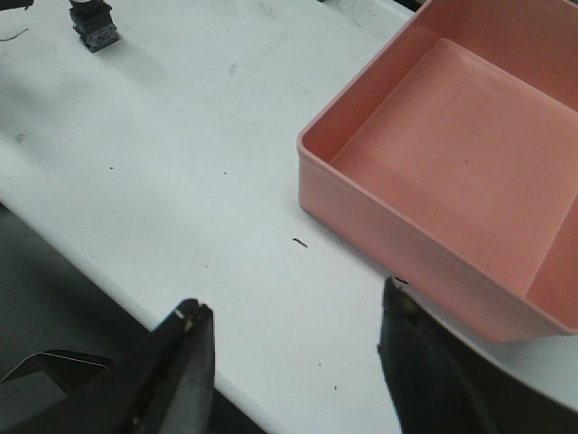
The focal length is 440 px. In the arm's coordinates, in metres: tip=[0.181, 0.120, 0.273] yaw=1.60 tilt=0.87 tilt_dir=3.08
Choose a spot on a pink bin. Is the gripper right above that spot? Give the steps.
Pink bin: at (440, 162)
Spot straight below the gripper: (264, 413)
Error right in the picture ≈ 0.178 m
Error up in the picture ≈ 0.231 m
Picture right, in the arm's axes = (cos(yaw), sin(yaw)) = (cos(1.60), sin(1.60)) = (-0.029, 1.000)
Picture up, in the arm's axes = (-sin(yaw), cos(yaw)) = (-1.000, -0.029)
Move = error right × picture right + error up × picture up = 0.178 × (-0.029, 1.000) + 0.231 × (-1.000, -0.029) = (-0.236, 0.171) m
New position = tip + move = (0.181, 0.120) + (-0.236, 0.171) = (-0.055, 0.291) m
Distance to move = √((-0.236)² + 0.171²) = 0.291 m
Lined up (within 0.02 m)? 0.291 ≥ 0.02, so no
